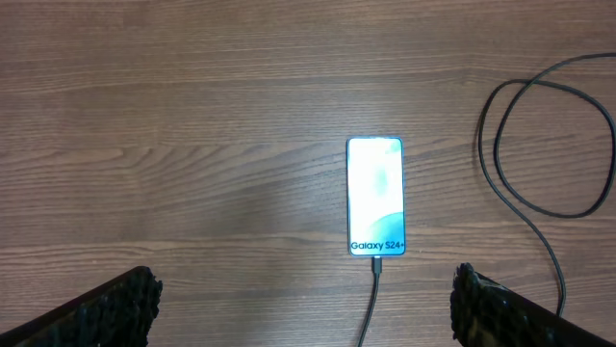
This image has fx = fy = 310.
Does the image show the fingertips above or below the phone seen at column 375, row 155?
below
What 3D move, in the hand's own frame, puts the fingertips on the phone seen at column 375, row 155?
8.9 cm to the right, 9.0 cm down, 31.7 cm forward
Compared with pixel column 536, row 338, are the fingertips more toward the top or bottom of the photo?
top
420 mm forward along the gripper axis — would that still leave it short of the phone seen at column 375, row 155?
no
